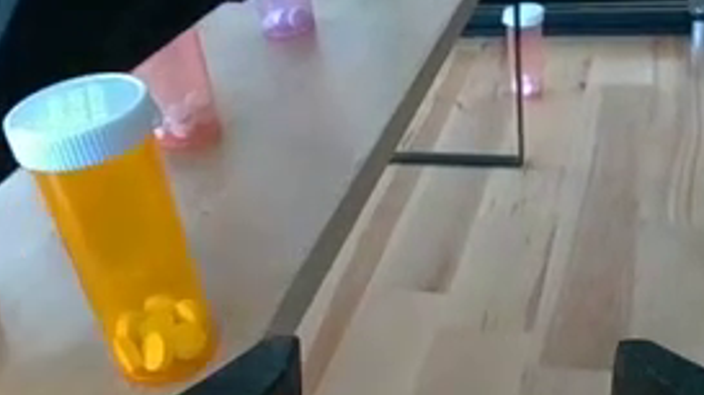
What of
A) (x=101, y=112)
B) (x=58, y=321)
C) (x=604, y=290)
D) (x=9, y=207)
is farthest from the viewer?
(x=604, y=290)

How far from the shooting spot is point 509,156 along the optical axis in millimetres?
527

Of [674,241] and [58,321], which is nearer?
[58,321]

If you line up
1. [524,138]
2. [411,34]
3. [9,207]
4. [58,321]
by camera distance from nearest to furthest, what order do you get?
[58,321]
[9,207]
[411,34]
[524,138]

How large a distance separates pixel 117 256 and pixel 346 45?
0.180 meters

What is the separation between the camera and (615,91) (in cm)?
58.4

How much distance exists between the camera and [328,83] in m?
0.306

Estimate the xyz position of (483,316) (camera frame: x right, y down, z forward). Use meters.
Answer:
(0.065, 0.059, 0.408)

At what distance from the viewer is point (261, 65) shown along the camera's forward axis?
33.1 centimetres

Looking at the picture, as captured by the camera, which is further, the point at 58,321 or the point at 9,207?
the point at 9,207

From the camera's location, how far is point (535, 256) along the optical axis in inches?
17.38

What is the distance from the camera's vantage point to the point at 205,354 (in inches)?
7.39

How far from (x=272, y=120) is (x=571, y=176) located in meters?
0.268

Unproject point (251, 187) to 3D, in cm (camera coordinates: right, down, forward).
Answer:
(-2.9, -0.3, 25.1)

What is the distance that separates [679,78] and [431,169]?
19.9 cm

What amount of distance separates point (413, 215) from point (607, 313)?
0.140 meters

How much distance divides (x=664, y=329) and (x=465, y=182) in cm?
17.2

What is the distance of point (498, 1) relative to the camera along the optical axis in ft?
2.385

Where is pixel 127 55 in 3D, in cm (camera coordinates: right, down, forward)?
(-5.7, -3.6, 21.8)

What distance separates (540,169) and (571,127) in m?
0.055

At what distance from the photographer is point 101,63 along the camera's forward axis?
0.212 meters

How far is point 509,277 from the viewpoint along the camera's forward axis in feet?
1.411

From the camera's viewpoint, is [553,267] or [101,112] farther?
[553,267]
